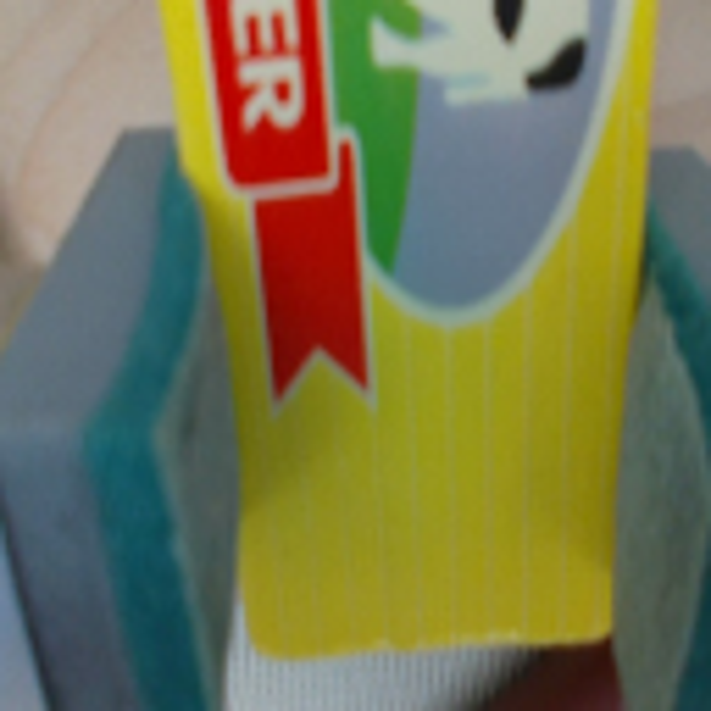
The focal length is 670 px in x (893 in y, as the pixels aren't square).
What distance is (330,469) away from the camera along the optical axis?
0.078m

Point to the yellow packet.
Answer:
(447,391)
